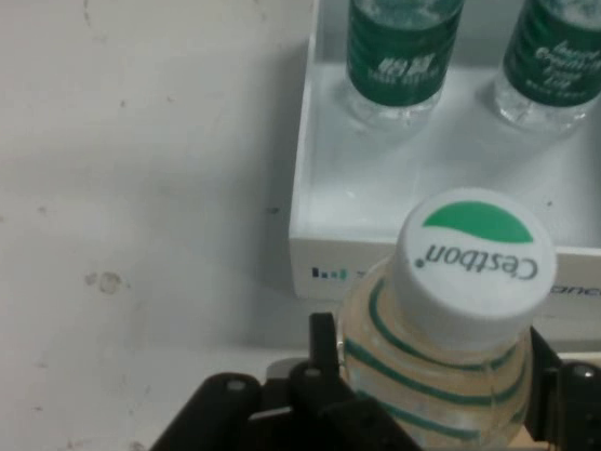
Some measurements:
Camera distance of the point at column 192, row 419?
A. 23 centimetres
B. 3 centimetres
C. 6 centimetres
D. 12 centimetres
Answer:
D. 12 centimetres
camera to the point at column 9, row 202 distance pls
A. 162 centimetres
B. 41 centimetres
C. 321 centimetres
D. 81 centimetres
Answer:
B. 41 centimetres
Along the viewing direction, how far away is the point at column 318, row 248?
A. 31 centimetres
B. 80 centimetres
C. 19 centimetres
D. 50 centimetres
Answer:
A. 31 centimetres
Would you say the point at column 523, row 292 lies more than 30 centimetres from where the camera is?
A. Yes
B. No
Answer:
B. No
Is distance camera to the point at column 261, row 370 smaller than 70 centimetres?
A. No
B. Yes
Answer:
B. Yes
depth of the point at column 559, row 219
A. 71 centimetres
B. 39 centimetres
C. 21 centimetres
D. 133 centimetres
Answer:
B. 39 centimetres
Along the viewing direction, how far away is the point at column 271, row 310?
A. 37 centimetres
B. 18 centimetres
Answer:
A. 37 centimetres
